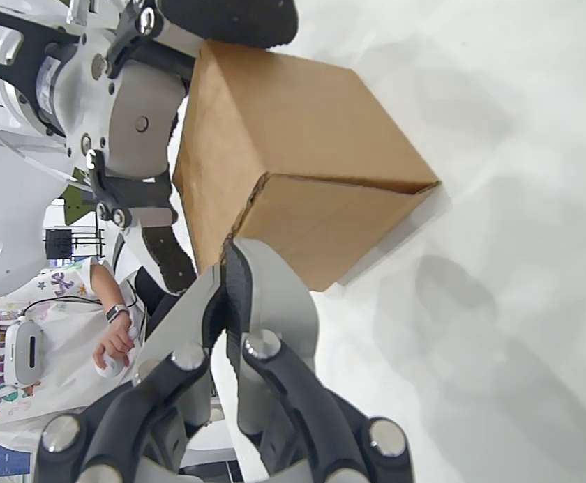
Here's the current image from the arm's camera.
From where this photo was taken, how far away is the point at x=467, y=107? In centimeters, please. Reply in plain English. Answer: That's 13.5 cm.
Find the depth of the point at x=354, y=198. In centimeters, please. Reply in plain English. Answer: The camera is 12.9 cm from the point at x=354, y=198.
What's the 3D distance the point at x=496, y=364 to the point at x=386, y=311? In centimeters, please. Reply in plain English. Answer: Roughly 5.2 cm in a straight line.
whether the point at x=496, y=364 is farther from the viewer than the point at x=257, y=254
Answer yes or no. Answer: yes
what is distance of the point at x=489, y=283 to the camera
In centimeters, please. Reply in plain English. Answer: 13.0 cm or so.
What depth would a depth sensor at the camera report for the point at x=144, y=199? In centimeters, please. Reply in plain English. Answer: Maybe 16.6 cm.
